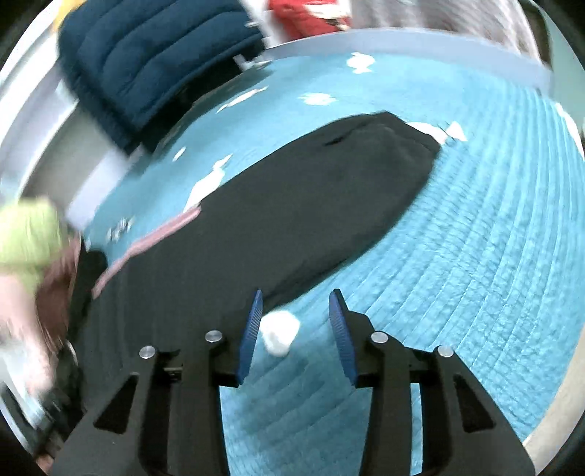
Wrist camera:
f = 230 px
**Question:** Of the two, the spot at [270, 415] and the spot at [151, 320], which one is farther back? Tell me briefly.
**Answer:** the spot at [151, 320]

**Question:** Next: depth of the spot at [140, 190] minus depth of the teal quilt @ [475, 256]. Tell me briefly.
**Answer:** 37.3 cm.

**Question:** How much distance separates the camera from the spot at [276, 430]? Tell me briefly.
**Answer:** Maybe 12.1 cm.

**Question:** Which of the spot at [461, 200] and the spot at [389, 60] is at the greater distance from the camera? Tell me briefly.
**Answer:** the spot at [389, 60]

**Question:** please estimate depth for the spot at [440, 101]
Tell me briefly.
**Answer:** 22.5 cm, roughly.

